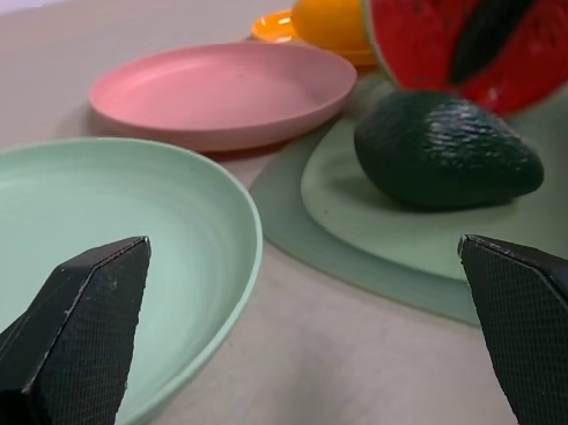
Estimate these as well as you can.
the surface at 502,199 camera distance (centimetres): 22.4
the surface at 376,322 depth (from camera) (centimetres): 17.8
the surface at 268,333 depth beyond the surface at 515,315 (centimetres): 9.2
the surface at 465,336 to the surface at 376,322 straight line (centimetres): 3.2
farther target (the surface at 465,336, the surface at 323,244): surface at 323,244
